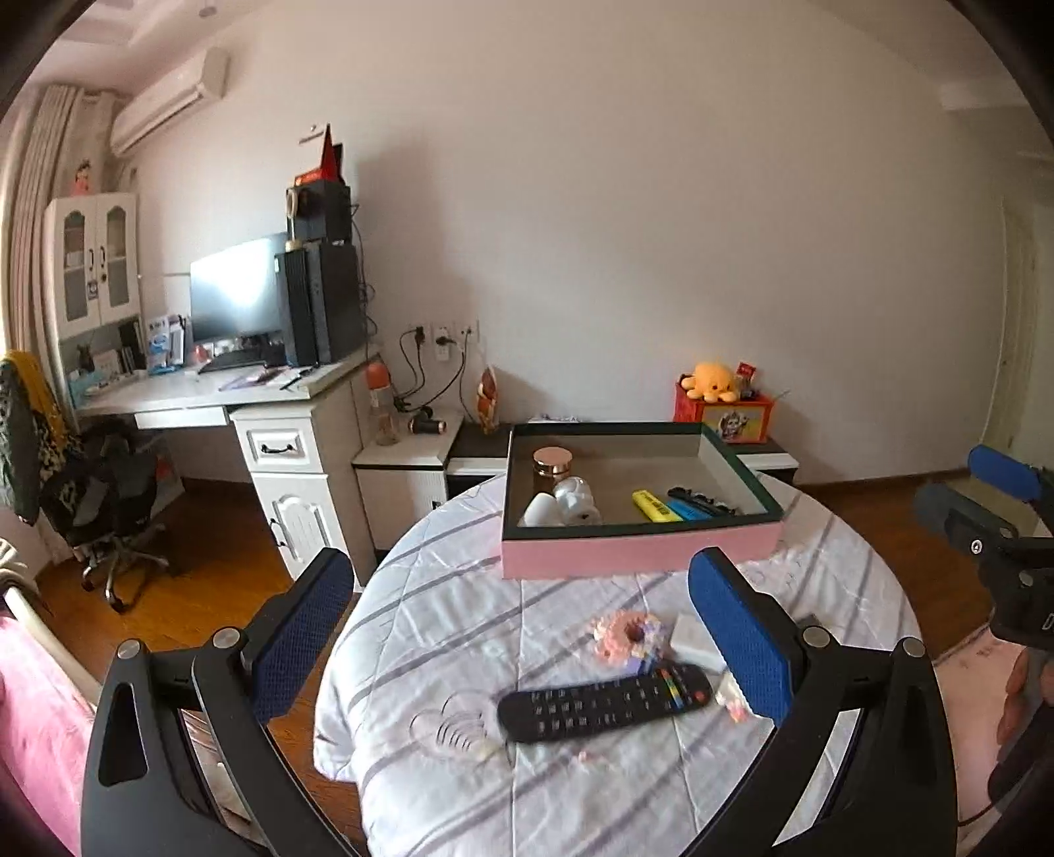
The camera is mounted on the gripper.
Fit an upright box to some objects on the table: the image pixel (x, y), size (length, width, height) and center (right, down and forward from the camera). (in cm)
1. pink scrunchie: [621, 636]; [5.0, 4.1, 2.1]; [7.6, 15.8, 26.8] cm

